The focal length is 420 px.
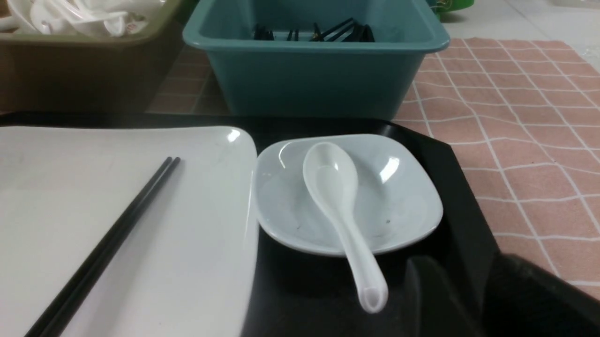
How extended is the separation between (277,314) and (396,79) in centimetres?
23.5

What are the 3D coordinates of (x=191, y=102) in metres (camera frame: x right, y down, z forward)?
(-0.121, -0.076, 0.439)

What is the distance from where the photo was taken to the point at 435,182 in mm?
311

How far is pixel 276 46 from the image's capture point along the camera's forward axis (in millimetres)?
345

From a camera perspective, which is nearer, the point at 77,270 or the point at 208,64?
the point at 77,270

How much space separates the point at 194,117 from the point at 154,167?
76mm

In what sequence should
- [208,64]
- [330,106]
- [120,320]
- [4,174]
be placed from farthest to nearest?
[208,64], [330,106], [4,174], [120,320]

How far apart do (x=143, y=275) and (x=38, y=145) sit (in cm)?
17.0

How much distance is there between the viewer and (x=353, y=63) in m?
0.362

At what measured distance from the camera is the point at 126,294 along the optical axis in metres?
0.252

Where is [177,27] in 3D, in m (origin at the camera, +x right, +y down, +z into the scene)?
(-0.143, -0.163, 0.467)

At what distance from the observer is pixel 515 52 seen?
1.914ft

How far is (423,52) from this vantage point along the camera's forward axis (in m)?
0.350

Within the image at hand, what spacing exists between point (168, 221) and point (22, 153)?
5.90 inches

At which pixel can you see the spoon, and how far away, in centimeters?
(333, 182), 32.7 centimeters

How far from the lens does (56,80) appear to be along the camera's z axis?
379mm

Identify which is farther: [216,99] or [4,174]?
[216,99]

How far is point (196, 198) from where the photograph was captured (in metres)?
0.312
